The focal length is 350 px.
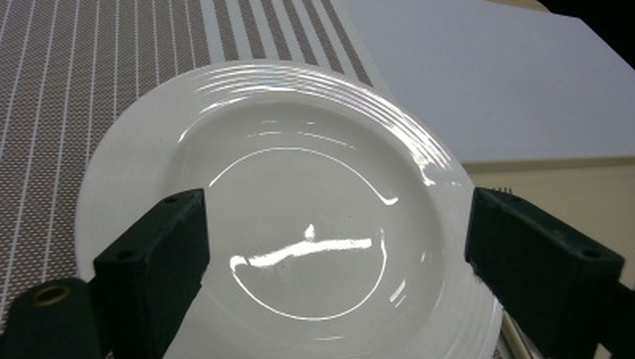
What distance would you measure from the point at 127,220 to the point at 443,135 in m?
0.254

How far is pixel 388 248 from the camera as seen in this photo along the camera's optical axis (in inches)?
8.01

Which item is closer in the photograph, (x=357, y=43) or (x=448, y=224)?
(x=448, y=224)

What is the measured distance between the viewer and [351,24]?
35.8 cm

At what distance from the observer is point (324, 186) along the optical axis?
22.2cm

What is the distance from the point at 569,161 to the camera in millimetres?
317

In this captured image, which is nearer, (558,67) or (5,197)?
(5,197)

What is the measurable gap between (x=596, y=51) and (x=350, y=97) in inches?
21.12

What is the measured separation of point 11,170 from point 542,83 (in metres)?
0.509

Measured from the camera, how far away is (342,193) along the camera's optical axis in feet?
0.729

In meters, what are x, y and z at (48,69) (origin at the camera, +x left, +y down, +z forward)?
(0.168, -0.069, 0.211)

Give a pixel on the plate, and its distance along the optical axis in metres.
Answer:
(292,175), 0.218 metres

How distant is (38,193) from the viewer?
6.57 inches

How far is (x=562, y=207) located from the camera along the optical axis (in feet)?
0.954

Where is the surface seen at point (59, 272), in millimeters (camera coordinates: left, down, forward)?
(116, 42, 151)

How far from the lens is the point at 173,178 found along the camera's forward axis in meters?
0.171

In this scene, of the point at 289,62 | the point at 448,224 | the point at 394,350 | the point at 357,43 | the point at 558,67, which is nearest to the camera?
the point at 394,350

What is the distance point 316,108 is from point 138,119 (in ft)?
0.360
